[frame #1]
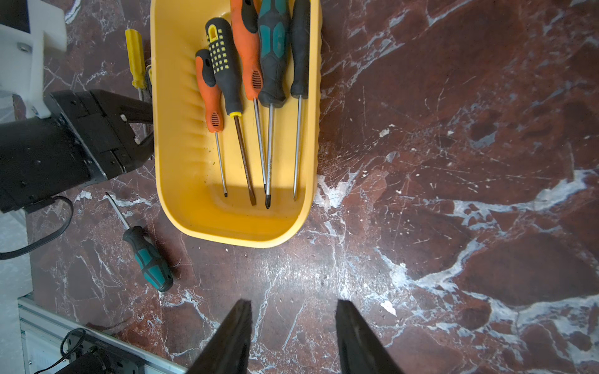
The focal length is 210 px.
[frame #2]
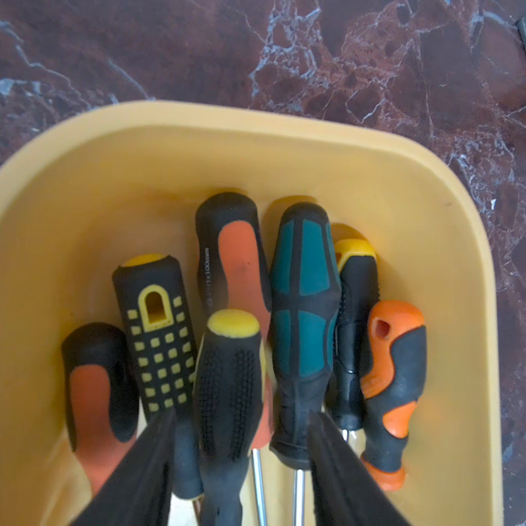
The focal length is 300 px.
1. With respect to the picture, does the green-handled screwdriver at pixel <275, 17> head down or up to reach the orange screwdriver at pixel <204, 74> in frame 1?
down
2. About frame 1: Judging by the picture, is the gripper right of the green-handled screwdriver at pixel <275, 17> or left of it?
right
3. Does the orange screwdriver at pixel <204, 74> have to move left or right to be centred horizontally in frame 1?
right
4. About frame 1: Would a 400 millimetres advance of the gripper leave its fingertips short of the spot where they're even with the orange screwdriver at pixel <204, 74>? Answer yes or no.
No
